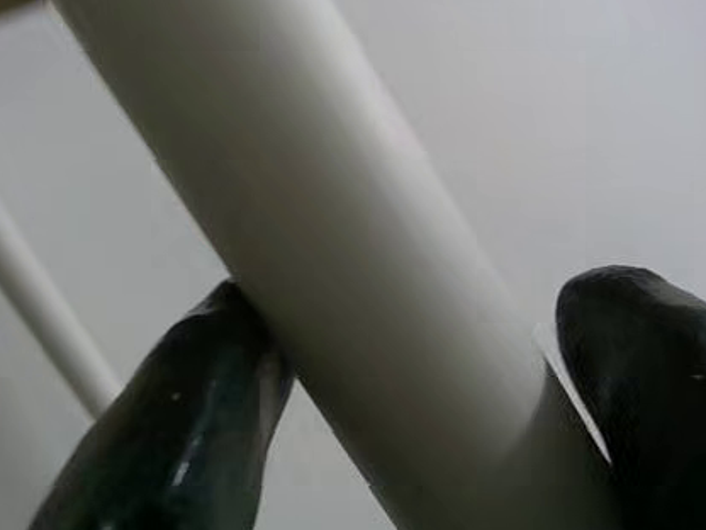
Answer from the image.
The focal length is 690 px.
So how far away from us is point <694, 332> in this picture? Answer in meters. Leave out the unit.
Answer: 0.070
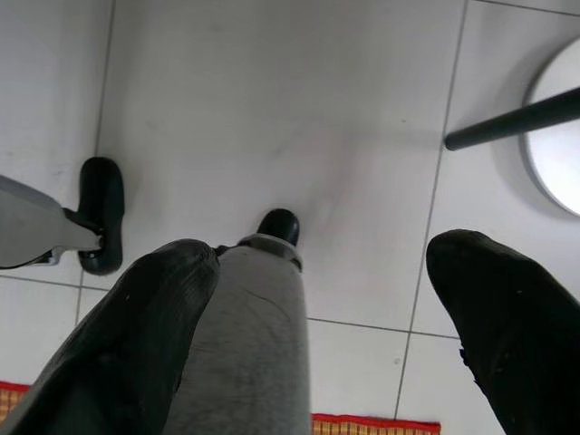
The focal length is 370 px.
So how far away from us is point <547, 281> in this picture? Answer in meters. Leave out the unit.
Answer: 0.069
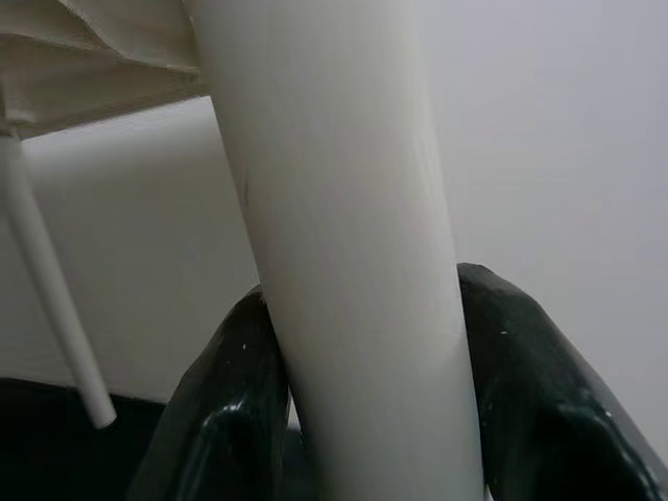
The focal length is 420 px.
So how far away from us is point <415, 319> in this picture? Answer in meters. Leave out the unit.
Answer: 0.066
